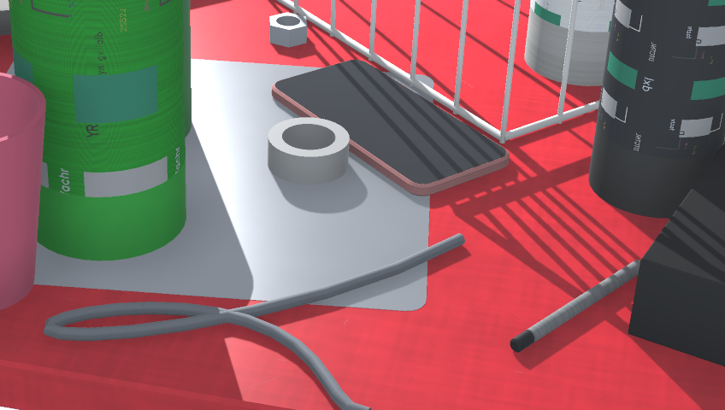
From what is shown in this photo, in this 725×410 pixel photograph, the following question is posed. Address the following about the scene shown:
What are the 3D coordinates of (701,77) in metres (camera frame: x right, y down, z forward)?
(0.186, -0.070, 0.812)

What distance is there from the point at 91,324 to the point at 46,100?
4.54 inches

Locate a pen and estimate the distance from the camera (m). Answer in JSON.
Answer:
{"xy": [574, 307], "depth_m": 0.767}

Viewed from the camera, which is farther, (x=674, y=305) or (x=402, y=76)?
(x=402, y=76)

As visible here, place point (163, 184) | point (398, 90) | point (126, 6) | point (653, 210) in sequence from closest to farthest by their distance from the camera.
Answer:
point (126, 6) < point (163, 184) < point (653, 210) < point (398, 90)

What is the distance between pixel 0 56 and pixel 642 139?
43.6cm

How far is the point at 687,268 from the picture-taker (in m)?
0.730

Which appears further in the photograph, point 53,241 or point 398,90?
point 398,90

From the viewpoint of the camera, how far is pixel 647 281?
0.740 m

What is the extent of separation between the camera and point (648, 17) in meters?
0.803

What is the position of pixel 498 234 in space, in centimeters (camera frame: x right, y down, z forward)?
(7.7, 1.7, 83.6)

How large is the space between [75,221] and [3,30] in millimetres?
259

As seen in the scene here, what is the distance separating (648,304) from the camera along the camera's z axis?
0.746 m

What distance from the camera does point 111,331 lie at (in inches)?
28.82

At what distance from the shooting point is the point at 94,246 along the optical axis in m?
0.789

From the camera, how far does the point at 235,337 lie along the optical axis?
74.2 centimetres

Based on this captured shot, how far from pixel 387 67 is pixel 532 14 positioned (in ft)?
0.345

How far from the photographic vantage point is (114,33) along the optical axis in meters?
0.727
